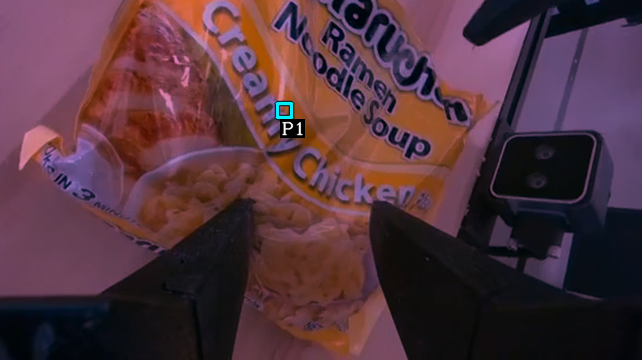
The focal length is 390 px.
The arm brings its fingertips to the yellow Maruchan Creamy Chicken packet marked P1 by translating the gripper 0.8cm left, 3.0cm up and 0.2cm forward.
